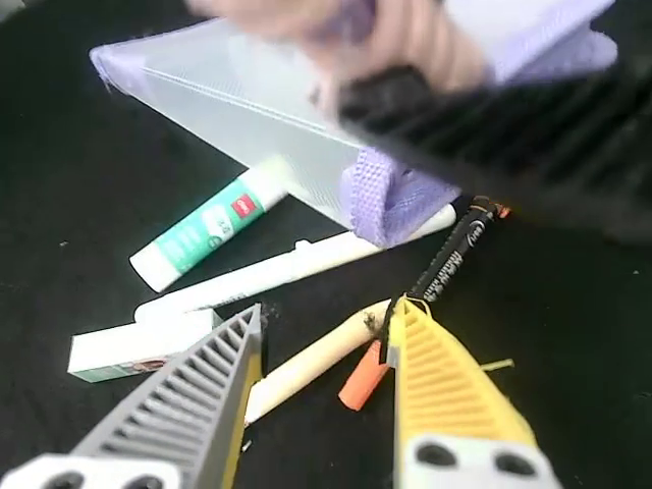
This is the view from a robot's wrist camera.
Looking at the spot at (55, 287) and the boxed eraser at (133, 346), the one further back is the spot at (55, 287).
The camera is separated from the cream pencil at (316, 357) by 7 inches.
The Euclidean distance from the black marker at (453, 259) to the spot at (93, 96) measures 11 inches.
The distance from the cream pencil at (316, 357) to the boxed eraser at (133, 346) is 3 inches.
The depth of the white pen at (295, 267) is 8 inches.
